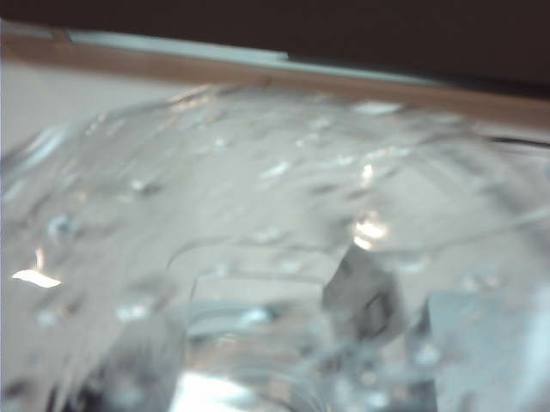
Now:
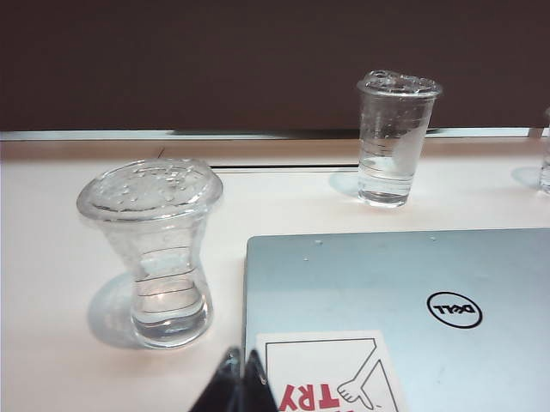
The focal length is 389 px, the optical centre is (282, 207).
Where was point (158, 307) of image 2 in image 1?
out of view
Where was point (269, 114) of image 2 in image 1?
[436, 45]
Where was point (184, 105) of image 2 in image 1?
[310, 16]
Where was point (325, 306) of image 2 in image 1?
out of view
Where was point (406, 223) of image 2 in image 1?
out of view
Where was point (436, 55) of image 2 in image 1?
out of view
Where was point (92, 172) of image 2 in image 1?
[169, 98]
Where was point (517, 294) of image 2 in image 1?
out of view
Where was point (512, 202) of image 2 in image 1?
out of view
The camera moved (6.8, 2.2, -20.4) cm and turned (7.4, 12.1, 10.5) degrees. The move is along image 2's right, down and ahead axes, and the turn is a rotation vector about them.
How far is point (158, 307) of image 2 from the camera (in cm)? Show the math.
Same point in image 1: out of view, so can't triangulate
Depth ≈ 27.6 cm
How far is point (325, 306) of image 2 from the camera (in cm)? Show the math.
Same point in image 1: out of view, so can't triangulate
Depth ≈ 30.7 cm
